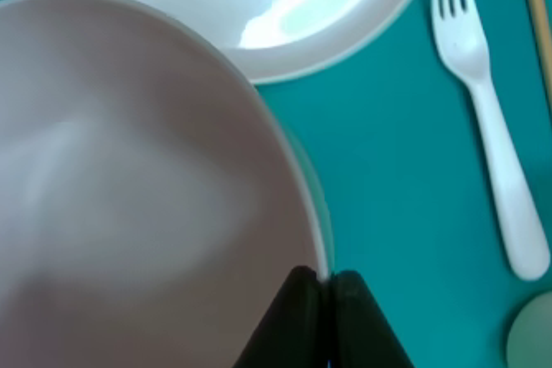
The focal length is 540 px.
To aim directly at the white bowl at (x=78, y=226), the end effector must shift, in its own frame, down.
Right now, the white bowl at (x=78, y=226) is 106 mm from the gripper tips.
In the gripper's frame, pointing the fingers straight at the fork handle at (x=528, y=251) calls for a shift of 100 mm to the right and 109 mm down.
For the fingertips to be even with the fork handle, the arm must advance 134 mm.
